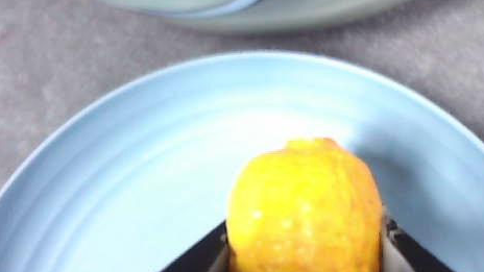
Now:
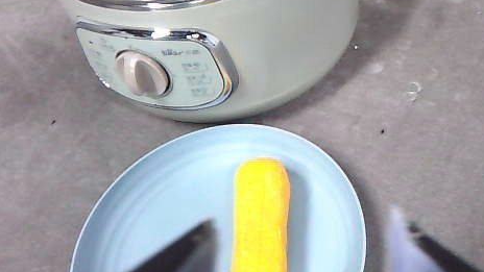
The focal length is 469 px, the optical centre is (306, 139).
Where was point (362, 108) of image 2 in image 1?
out of view
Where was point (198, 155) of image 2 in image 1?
[203, 111]
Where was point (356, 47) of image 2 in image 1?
out of view
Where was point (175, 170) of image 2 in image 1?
[155, 138]
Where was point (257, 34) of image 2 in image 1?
out of view
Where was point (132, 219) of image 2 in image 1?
[68, 237]
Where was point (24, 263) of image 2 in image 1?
out of view
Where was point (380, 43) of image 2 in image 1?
out of view
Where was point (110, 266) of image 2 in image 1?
out of view
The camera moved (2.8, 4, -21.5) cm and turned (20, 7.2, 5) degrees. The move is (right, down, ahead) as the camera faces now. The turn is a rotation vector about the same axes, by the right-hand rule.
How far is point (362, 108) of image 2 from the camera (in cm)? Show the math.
Same point in image 1: out of view, so can't triangulate
Estimated depth ~ 40.2 cm
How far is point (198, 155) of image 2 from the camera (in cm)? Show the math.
Same point in image 1: (203, 111)
Lens distortion: small
With the camera's turn undone = (203, 111) rotated by (-20, -7.2, -5) degrees = (138, 294)
Shift in y = 294 - 155 = 139 px
Pixels from centre = 294 - 139 = 155 px
Depth = (focal length * move down - pixels from centre * move ahead) / shift = (469 * 4 - 155 * (-21.5)) / 139 = (1876 - (-3332.5)) / 139 = 5208.5 / 139 = 37.5 cm
